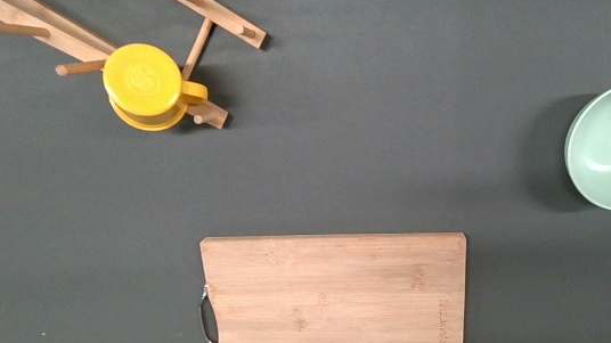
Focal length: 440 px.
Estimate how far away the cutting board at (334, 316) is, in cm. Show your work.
True size: about 32.7 cm
Edge pixels: (214, 316), (463, 316)
Size in pixels = 463 - 214 = 249 px
Depth = focal length * true size / size in pixels = 440 * 32.7 / 249 = 57.8 cm
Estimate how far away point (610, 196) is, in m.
0.487
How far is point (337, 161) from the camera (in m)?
0.528
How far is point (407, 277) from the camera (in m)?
0.552
